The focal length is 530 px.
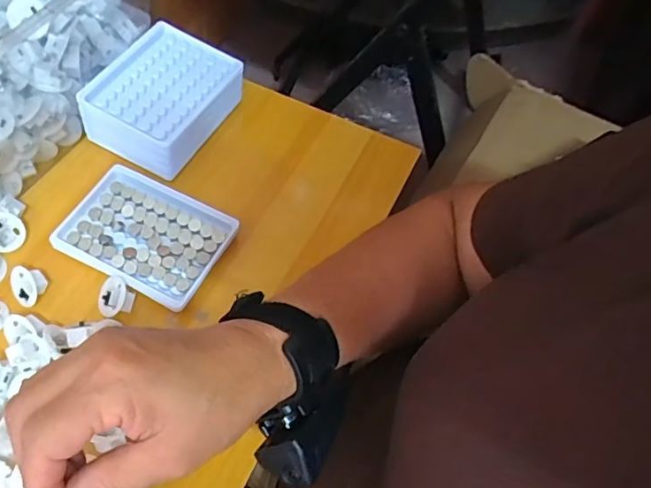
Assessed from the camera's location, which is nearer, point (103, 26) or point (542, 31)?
point (103, 26)

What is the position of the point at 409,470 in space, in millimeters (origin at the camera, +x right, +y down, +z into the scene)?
(39, 107, 247)

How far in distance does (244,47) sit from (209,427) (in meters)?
1.48

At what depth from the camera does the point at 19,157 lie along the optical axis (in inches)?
16.85

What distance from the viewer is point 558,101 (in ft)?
2.37

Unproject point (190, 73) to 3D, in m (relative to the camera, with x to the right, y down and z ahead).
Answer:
(-0.129, -0.159, 0.504)

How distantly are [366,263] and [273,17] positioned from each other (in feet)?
4.09

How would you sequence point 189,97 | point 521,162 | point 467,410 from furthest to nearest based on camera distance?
point 521,162, point 189,97, point 467,410

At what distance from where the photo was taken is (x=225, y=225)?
0.45 meters

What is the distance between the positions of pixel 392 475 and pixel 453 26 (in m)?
1.35

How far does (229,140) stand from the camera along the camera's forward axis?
52.4 centimetres

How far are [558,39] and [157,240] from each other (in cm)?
141.0

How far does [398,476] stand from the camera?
0.825 feet

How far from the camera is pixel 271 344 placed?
10.33 inches

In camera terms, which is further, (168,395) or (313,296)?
(313,296)

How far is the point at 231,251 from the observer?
18.01 inches

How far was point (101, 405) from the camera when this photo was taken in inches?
7.74

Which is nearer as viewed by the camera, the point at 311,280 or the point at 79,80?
the point at 311,280

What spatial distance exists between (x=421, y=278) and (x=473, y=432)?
5.09 inches

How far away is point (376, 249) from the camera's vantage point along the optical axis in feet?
1.18

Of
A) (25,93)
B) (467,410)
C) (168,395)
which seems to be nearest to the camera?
(168,395)

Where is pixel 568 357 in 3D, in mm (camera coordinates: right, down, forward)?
(92, 45, 217)

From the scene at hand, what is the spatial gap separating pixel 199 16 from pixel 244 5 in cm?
12.6
